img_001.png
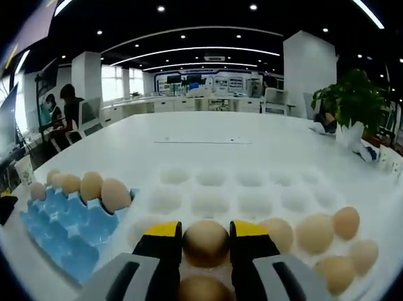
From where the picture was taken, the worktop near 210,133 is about 49.9 cm away.
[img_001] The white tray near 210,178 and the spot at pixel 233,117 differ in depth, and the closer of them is the white tray near 210,178.
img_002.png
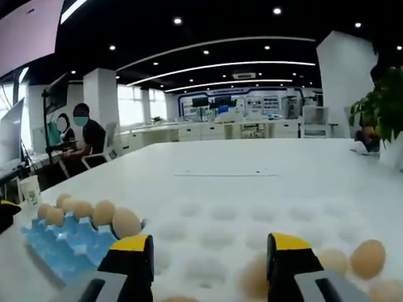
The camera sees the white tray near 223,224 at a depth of 19.0 cm.
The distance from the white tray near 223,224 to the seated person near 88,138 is 202.6 cm.
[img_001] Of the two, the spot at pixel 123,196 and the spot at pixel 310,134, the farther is the spot at pixel 310,134.
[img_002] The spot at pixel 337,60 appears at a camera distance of 207.6 cm.
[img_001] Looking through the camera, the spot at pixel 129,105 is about 293.3 cm away.
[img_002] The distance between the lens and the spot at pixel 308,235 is 14.0 cm.
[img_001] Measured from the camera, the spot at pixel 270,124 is 63.5 cm away.
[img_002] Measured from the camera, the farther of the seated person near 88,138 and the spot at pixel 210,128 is the spot at pixel 210,128.
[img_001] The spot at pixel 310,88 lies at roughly 221.3 cm from the camera.
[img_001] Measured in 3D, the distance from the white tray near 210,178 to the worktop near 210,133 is 31.6 cm.
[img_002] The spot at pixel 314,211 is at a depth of 18.0 cm.
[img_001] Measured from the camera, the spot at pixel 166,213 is 14.0 cm away.
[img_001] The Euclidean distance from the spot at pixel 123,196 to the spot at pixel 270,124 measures 66.8 cm.
